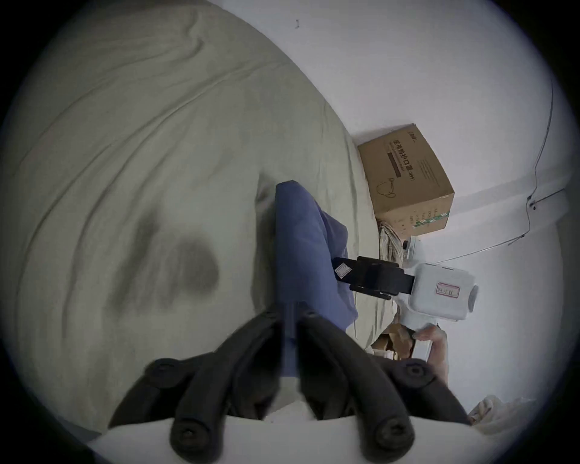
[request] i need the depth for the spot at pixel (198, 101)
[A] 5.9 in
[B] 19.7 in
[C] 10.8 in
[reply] [A] 5.9 in
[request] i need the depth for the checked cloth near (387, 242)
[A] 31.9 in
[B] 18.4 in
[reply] [A] 31.9 in
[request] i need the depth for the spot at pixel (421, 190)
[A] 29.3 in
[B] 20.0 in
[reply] [A] 29.3 in
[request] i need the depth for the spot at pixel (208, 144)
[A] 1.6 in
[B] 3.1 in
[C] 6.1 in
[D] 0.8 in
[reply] [C] 6.1 in
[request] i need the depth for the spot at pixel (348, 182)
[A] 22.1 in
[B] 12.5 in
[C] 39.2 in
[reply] [A] 22.1 in
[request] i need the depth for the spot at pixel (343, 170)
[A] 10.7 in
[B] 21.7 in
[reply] [B] 21.7 in
